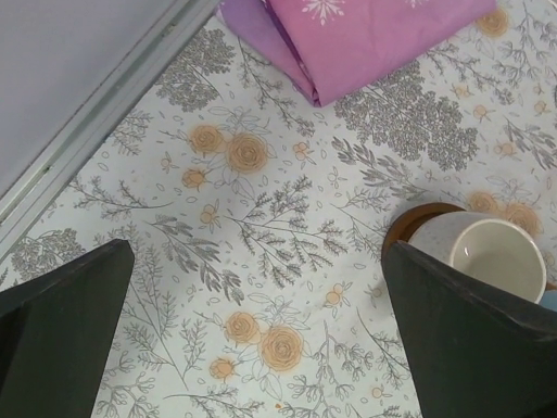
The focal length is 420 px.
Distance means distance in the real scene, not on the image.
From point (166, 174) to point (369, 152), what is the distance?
0.641 feet

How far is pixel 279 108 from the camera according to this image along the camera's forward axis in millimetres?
407

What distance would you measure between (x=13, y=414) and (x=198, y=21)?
39.6cm

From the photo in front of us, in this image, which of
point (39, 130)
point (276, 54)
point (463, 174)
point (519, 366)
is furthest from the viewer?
point (463, 174)

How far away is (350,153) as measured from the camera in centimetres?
41.1

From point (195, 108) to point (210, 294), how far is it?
0.572 feet

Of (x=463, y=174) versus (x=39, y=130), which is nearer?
(x=39, y=130)

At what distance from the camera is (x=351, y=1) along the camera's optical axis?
0.38 meters

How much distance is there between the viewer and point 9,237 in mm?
366

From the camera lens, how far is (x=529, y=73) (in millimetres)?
446

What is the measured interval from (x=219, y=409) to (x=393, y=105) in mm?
328

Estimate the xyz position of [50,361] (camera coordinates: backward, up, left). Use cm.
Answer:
(-9.4, -3.4, 5.1)

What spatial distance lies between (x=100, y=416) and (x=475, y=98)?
0.46 m

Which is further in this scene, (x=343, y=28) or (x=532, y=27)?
(x=532, y=27)

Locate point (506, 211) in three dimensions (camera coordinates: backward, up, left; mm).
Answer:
(-425, -2, -227)

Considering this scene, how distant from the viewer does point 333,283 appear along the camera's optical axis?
39.4 centimetres

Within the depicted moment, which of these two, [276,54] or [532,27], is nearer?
[276,54]

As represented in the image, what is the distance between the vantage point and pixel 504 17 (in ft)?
1.48

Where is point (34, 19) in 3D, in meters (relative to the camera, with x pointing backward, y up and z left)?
(-0.268, 0.125, 0.161)

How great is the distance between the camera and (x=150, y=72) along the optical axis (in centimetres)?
39.5

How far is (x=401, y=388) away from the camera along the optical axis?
1.285 feet

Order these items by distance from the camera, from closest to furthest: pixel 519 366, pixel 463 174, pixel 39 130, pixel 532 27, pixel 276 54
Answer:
pixel 519 366 < pixel 39 130 < pixel 276 54 < pixel 463 174 < pixel 532 27

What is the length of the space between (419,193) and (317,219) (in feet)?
0.35
